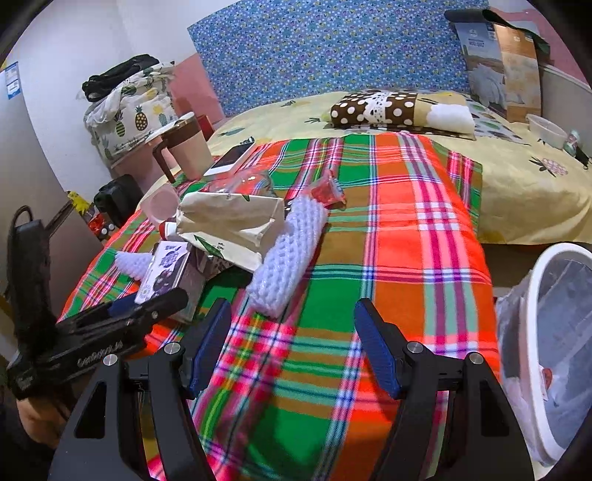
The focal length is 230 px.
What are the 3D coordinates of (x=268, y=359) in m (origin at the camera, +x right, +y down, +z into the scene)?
(-0.016, 0.081, 0.150)

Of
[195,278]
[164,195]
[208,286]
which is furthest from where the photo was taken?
[164,195]

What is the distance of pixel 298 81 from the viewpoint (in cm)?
112.3

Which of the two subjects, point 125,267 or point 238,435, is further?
point 125,267

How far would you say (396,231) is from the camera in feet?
0.648

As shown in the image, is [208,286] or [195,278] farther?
[208,286]

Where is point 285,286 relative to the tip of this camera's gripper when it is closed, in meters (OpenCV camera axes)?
(-0.004, -0.006, 0.039)

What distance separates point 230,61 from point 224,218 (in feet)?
4.954

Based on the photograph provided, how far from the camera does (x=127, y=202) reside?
3.085 feet

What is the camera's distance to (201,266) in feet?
0.665

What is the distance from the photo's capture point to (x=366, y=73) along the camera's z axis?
972mm

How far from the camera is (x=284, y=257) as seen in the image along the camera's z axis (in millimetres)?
178

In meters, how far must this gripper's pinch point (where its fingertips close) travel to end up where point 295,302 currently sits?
0.052

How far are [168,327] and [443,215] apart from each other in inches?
11.58

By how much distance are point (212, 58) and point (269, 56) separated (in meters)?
0.407

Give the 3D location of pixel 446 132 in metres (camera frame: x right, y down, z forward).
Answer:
(0.464, -0.336, 0.496)

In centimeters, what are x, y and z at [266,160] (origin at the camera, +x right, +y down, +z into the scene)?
(-4.3, -15.7, 39.4)

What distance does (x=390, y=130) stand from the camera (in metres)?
0.591

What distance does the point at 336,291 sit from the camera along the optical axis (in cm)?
17.6

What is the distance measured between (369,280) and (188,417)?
0.516 ft

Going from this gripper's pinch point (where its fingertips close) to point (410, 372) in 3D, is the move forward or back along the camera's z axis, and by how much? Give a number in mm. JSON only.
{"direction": "back", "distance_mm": 66}

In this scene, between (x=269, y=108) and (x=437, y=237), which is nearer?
(x=437, y=237)

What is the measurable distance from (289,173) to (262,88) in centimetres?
125.4

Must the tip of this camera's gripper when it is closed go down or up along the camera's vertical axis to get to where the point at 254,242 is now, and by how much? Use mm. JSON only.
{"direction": "up", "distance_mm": 40}

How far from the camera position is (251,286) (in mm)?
164

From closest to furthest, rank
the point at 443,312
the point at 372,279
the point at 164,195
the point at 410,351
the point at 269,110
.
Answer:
1. the point at 410,351
2. the point at 443,312
3. the point at 372,279
4. the point at 164,195
5. the point at 269,110
